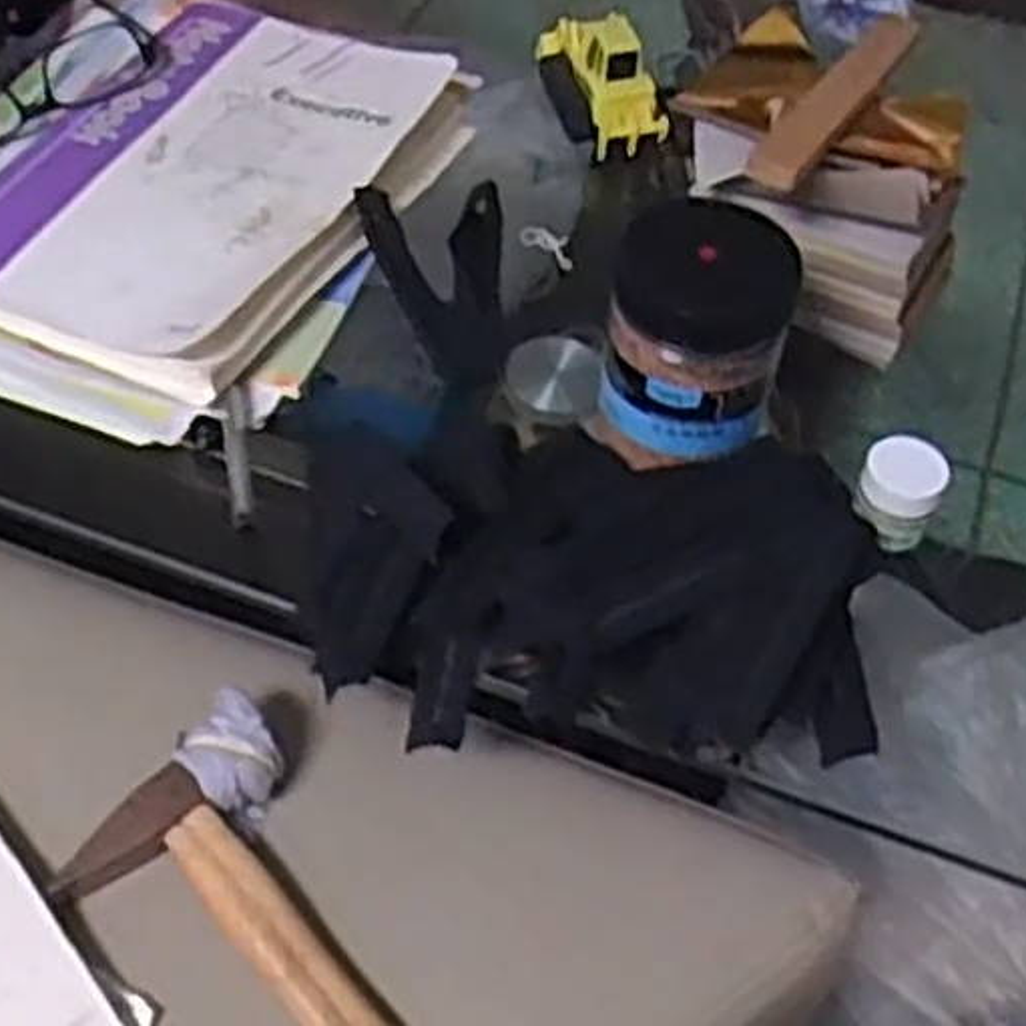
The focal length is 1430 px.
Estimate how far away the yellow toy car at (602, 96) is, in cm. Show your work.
Edges: (573, 17), (627, 158)
Actual span ≈ 8.5 cm
Apparent span = √((627 − 573)² + (158 − 17)²) = 151 px
Distance from the camera = focal length × actual span ÷ apparent span = 1430 × 8.5 ÷ 151 = 80.5 cm
